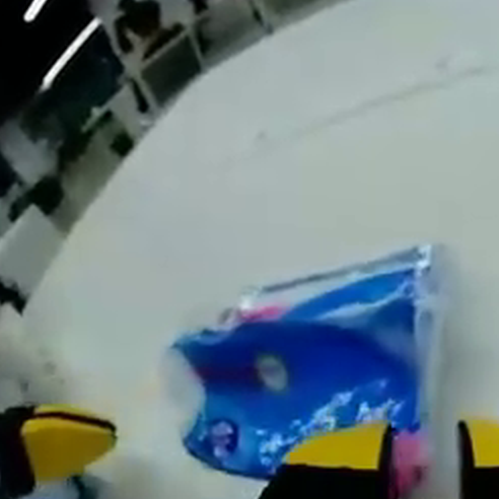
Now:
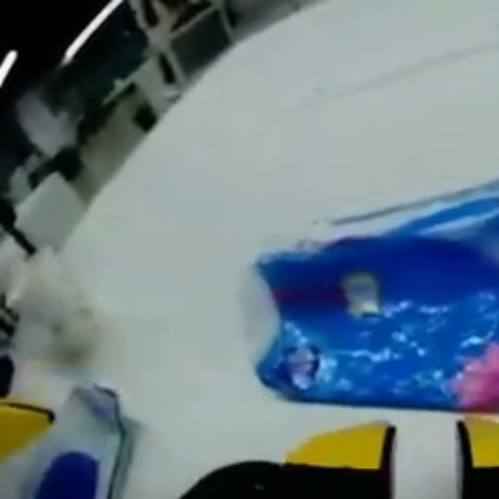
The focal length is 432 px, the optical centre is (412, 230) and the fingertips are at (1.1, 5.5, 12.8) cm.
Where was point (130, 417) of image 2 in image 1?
[92, 474]
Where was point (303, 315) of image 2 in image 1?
[223, 391]
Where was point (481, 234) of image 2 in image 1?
[372, 323]
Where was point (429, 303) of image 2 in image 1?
[331, 386]
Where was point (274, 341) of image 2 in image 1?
[198, 415]
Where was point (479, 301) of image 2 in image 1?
[374, 387]
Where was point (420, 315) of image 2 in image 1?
[324, 397]
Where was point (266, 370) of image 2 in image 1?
[193, 441]
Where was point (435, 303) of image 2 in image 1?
[336, 386]
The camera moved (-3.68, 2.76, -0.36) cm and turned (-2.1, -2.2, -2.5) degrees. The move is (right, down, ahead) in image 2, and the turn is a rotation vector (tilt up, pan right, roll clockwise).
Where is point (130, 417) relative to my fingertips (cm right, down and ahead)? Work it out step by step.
Match in image 1: (92, 474)
Lens distortion: too large to triangulate
Depth by eye ≈ 21.0 cm
Right of the camera ≈ -17.8 cm
Down from the camera ≈ 11.8 cm
From the fingertips = (right, down, depth) - fingertips = (-17.8, 11.8, 21.0) - (1.1, 5.5, 12.8) = (-18.9, 6.3, 8.2) cm
Between the fingers? no
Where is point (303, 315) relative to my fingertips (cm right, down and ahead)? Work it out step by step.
Match in image 1: (223, 391)
Lens distortion: too large to triangulate
Depth by eye ≈ 19.5 cm
Right of the camera ≈ -5.1 cm
Down from the camera ≈ 4.0 cm
From the fingertips = (right, down, depth) - fingertips = (-5.1, 4.0, 19.5) - (1.1, 5.5, 12.8) = (-6.2, -1.5, 6.7) cm
Between the fingers? no
